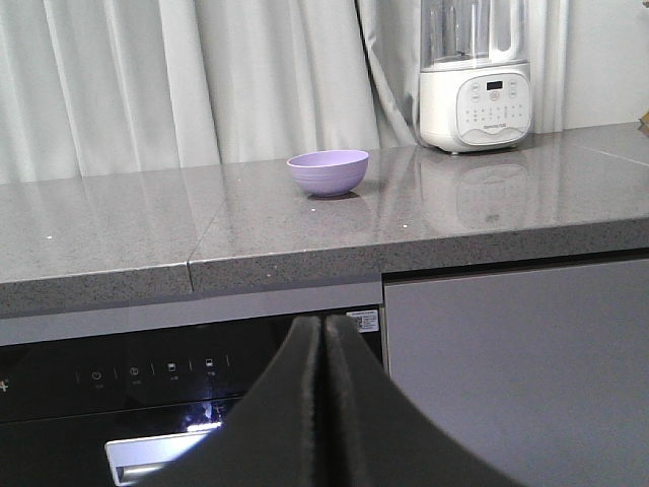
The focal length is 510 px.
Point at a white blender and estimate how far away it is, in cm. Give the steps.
Position in the image: (474, 76)
Edge pixels: (420, 76), (528, 76)
Apparent span = 528 - 420 = 108 px
Physical span: about 21.3 cm
Depth = focal length * physical span / apparent span = 510 * 21.3 / 108 = 100.6 cm
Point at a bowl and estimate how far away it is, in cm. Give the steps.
Position in the image: (326, 172)
Edge pixels: (290, 173), (365, 173)
Apparent span = 365 - 290 = 75 px
Physical span: about 11.9 cm
Depth = focal length * physical span / apparent span = 510 * 11.9 / 75 = 80.9 cm
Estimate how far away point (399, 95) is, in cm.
120.8
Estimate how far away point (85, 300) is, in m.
0.602
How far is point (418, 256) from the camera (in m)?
0.605
